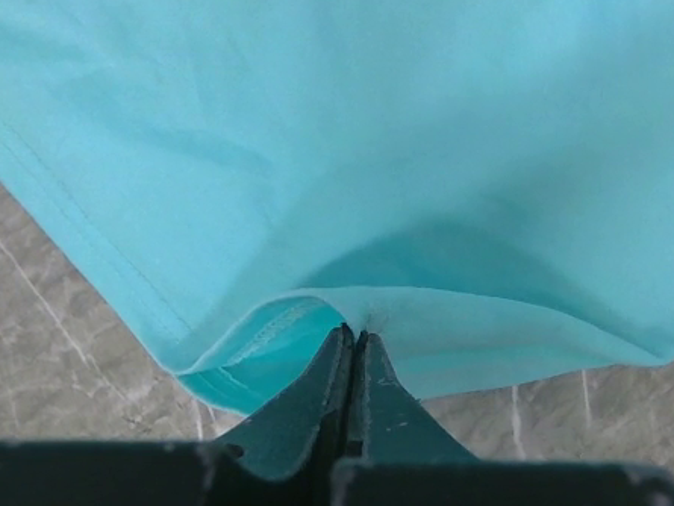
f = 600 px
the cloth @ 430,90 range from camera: 21.5 cm
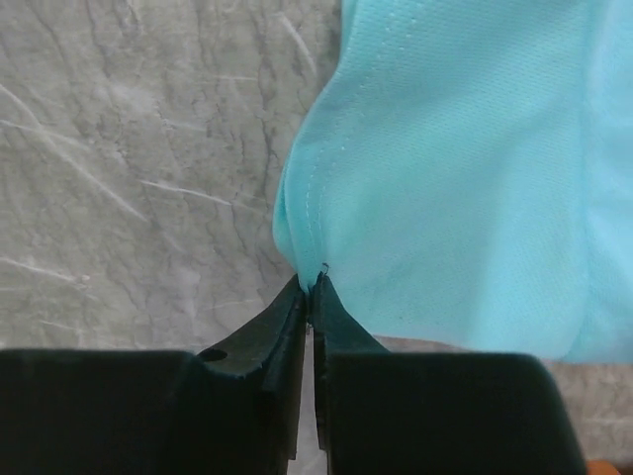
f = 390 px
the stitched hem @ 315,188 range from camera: 13.8 cm
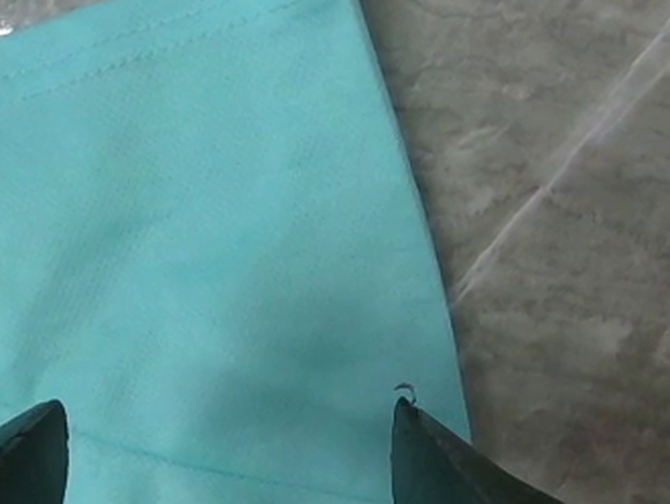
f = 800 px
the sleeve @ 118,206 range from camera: 19.6 cm
